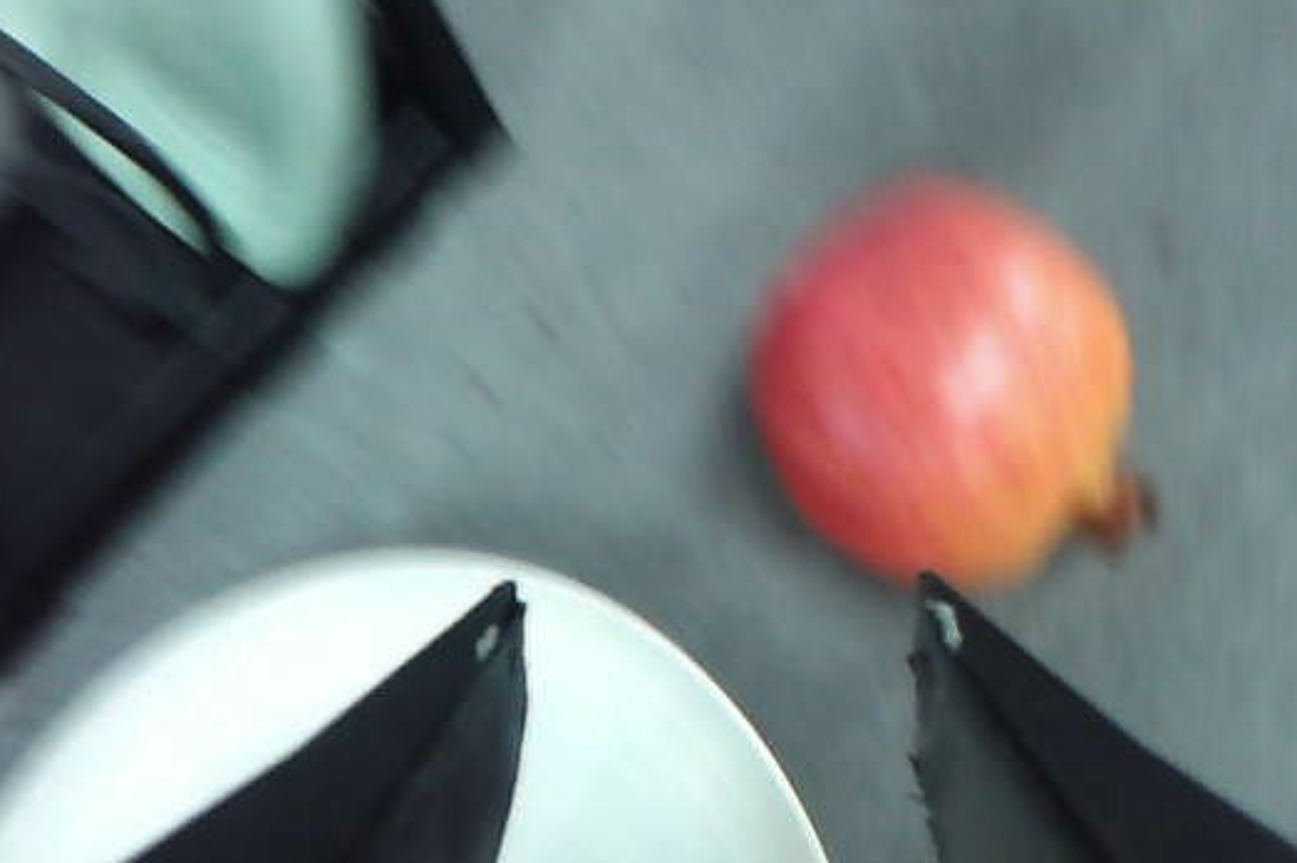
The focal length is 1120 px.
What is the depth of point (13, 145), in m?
0.333
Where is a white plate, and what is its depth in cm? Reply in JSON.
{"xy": [655, 827], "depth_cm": 24.1}
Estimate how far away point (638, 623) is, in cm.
24.6
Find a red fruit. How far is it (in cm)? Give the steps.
Pixel: (943, 358)
Endpoints: (774, 456), (1118, 315)
Size in the image = √((1118 − 774)² + (456 − 315)²) = 372 px
Real size ≈ 7.4 cm
Depth = focal length × real size ÷ size in the image = 1120 × 7.4 ÷ 372 = 22.3 cm
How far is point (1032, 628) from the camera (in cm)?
25.2
